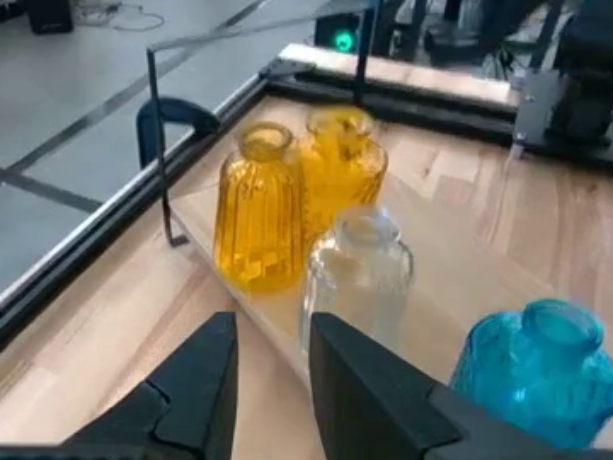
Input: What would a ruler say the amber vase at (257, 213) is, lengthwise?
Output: 11.6 centimeters.
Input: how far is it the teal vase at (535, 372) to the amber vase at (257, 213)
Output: 18.6 centimeters.
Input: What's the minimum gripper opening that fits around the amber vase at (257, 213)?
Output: 5.5 centimeters.
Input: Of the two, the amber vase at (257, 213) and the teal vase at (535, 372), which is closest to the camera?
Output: The teal vase.
